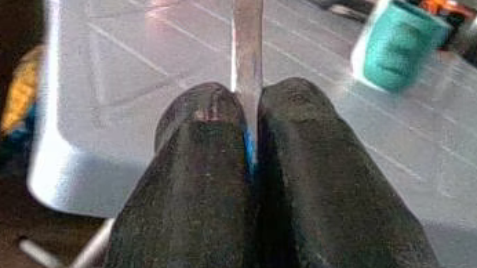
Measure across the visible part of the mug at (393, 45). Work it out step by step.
Real size ≈ 7.6 cm
Edge pixels: (364, 29), (423, 62)
Size in the image = √((423 − 364)² + (62 − 29)²) = 68 px
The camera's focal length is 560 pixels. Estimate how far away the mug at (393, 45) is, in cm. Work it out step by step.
Distance = focal length × real size / size in the image = 560 × 7.6 / 68 = 62.6 cm
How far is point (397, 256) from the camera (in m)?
0.06
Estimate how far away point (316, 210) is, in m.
0.06
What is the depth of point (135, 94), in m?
0.39
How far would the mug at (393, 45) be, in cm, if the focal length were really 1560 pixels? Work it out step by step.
Distance = focal length × real size / size in the image = 1560 × 7.6 / 68 = 174.4 cm
